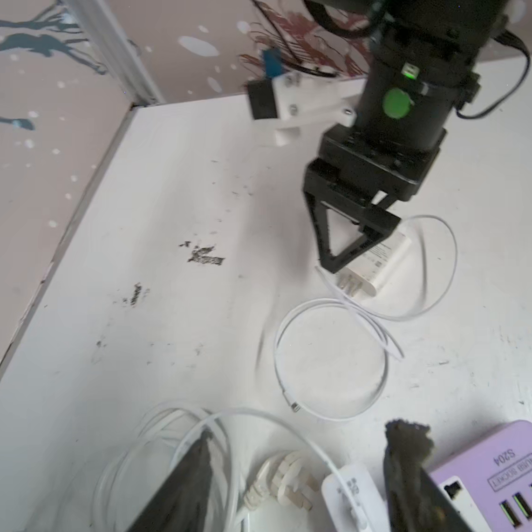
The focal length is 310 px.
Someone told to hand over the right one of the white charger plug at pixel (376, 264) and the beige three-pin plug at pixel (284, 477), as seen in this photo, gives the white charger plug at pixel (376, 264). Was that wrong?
no
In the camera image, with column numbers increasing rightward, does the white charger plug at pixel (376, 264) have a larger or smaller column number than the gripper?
larger
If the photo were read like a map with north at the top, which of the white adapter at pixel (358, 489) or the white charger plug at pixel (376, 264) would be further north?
the white charger plug
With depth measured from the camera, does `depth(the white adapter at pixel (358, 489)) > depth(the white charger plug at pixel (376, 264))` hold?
no
